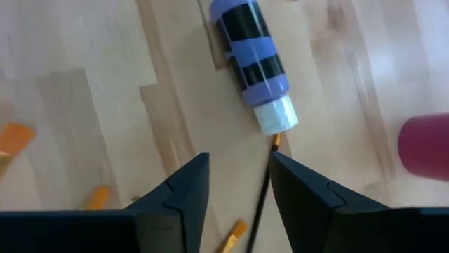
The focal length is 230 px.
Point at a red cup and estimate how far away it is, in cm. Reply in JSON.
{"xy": [423, 145], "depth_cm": 19.4}
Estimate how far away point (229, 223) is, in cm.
16.8
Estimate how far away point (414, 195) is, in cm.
21.4
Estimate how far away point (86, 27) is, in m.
0.151
